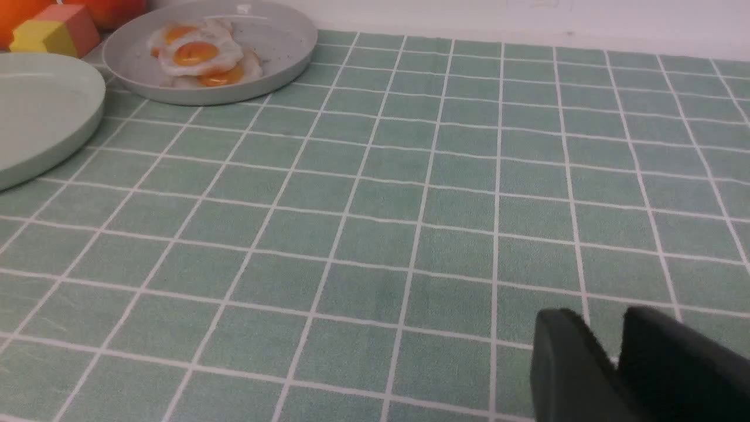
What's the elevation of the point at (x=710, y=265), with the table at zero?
about 0 inches

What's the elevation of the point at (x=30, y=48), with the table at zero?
about 1 inch

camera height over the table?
about 9 inches

